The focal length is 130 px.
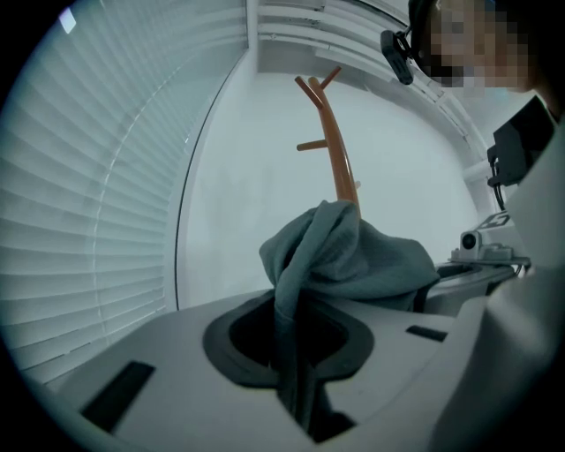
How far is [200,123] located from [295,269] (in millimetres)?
416

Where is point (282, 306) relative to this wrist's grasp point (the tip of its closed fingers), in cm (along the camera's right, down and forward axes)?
(-0.8, 0.3, -2.7)

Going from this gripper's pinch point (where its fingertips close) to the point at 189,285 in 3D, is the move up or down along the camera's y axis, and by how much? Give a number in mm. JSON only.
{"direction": "down", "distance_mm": 86}

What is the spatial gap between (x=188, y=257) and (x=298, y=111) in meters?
0.844

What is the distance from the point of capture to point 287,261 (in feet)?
0.317

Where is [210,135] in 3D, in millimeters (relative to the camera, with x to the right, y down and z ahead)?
(-210, -259, 314)

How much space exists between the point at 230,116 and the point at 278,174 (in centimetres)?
30.7

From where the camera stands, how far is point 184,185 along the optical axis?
248 millimetres

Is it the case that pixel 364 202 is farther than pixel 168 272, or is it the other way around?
pixel 364 202

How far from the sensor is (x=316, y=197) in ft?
1.778

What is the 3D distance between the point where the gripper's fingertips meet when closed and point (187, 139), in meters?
0.363

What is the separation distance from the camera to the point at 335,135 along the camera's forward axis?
0.678 ft

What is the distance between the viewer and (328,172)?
558 mm

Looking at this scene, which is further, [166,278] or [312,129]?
[312,129]

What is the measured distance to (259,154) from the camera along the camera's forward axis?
21.18 inches

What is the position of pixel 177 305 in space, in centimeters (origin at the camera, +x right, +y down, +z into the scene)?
(-23.0, 17.4, 21.7)

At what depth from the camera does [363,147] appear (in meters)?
0.607

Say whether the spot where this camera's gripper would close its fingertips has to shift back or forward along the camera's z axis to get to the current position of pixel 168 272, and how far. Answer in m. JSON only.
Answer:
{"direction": "forward", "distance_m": 0.100}

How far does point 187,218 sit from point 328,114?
14.82 inches

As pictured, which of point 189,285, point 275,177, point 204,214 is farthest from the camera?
point 275,177

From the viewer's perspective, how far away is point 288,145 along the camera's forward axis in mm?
564

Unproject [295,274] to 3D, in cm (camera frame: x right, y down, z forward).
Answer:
(0.8, 3.2, 8.4)

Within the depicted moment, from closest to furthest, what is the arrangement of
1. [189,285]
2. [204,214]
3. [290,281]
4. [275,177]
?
[290,281] → [189,285] → [204,214] → [275,177]

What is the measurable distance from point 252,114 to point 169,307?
84.6cm

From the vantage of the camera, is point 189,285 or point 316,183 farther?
point 316,183

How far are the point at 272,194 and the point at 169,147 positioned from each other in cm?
38.5

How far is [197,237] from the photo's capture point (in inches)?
11.60
